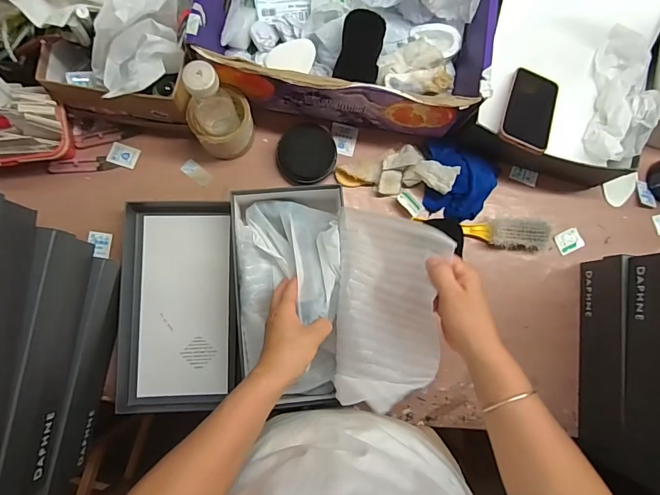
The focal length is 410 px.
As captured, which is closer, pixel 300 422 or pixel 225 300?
pixel 300 422

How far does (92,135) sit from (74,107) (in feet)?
0.153

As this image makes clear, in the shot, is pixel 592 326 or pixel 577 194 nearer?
pixel 592 326

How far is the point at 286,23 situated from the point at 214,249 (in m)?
0.369

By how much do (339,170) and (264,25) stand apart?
25.3cm

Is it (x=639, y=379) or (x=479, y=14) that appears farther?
(x=479, y=14)

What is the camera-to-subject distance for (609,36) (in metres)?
0.636

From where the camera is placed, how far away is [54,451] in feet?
1.628

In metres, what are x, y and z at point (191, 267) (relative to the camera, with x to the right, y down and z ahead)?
(-0.212, 0.031, 0.629)

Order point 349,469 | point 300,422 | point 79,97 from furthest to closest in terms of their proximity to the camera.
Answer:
point 79,97
point 300,422
point 349,469

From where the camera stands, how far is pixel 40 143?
58.5cm

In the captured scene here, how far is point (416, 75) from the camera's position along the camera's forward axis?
1.981ft

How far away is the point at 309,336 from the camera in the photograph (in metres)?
0.467

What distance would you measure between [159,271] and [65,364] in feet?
0.579

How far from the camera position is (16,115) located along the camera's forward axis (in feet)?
1.865

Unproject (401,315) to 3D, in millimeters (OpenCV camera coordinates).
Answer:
(83, 79, 477)

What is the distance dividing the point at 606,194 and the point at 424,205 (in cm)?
31.7

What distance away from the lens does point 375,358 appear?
479 millimetres

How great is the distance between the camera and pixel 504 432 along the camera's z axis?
40.9cm

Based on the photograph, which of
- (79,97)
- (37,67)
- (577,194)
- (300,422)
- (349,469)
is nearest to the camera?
(349,469)

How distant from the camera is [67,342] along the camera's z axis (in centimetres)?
50.0

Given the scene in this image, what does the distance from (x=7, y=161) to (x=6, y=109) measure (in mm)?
73

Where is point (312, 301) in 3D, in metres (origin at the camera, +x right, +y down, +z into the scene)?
(-0.022, 0.067, 0.508)
